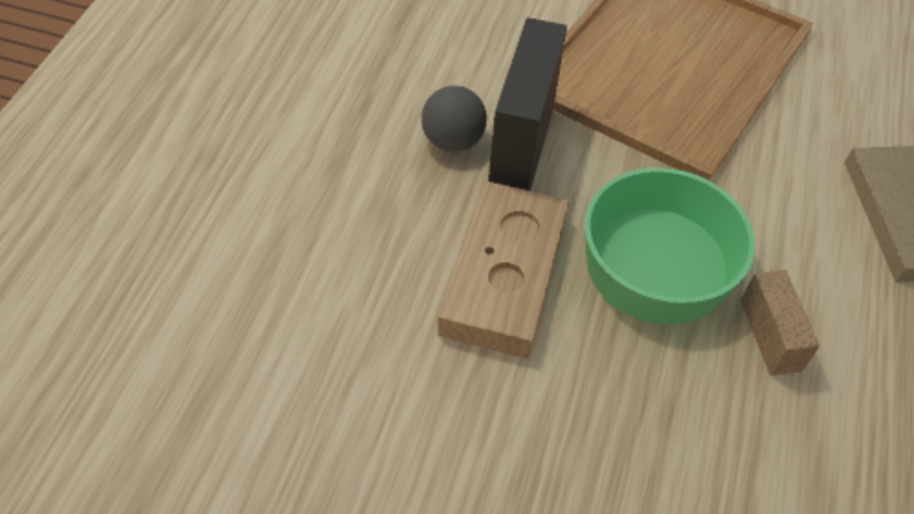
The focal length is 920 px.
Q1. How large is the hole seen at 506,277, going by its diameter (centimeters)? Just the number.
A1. 2.7

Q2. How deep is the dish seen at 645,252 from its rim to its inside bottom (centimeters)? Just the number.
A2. 4.0

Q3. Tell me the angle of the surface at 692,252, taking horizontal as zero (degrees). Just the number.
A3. 0

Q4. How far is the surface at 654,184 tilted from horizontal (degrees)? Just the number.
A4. 81

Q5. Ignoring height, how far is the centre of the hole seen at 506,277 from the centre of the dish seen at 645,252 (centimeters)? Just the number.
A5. 12.8

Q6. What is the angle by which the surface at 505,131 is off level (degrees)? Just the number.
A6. 90

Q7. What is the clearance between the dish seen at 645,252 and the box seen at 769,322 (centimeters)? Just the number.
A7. 0.5

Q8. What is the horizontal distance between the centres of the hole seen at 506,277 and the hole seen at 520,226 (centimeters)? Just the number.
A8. 5.0

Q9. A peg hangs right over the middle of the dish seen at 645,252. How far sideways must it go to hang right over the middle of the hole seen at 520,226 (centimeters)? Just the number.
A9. 11.2

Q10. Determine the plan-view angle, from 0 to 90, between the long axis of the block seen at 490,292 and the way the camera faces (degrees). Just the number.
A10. 13

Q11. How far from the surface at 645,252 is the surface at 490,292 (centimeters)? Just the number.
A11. 14.0

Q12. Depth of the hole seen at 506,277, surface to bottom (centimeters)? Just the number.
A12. 0.7

